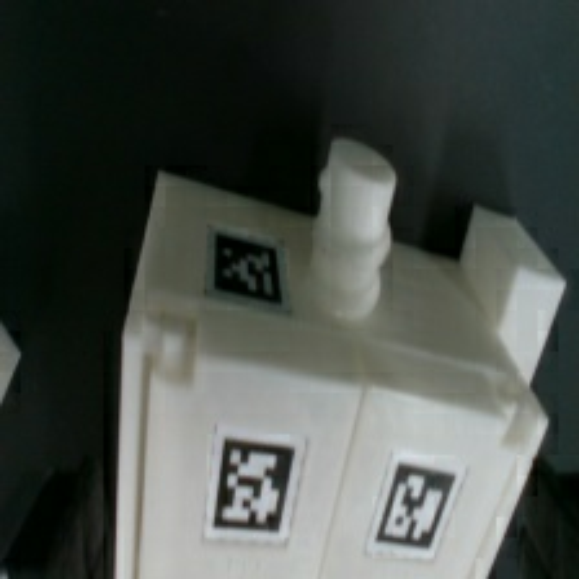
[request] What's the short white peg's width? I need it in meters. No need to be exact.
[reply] 0.02
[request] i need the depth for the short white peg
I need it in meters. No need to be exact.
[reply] 0.12
